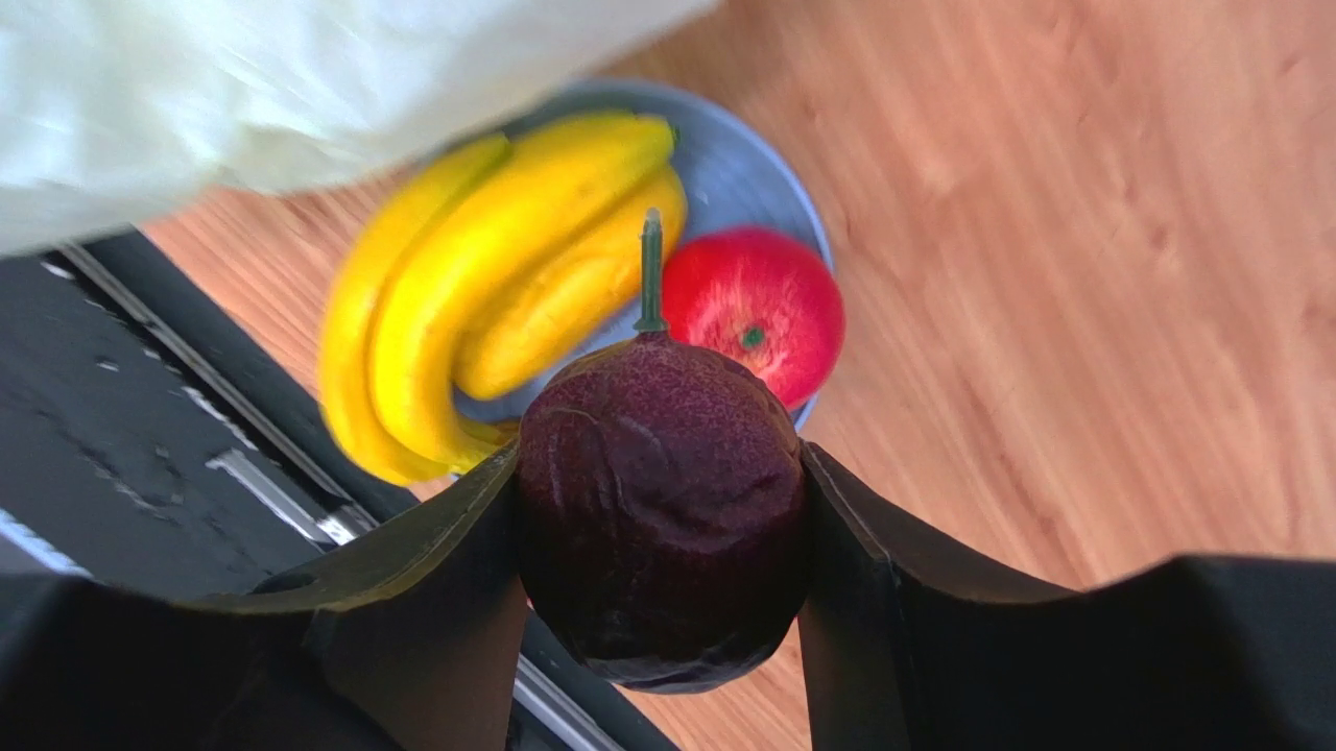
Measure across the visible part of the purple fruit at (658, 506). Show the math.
Physical size ≈ 6.2 cm
Edge pixels: (566, 367), (762, 662)
Size in pixels = √((762 - 566)² + (662 - 367)²) = 354 px
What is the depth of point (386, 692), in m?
0.07
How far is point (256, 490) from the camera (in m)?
0.33
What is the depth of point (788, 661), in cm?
39.9
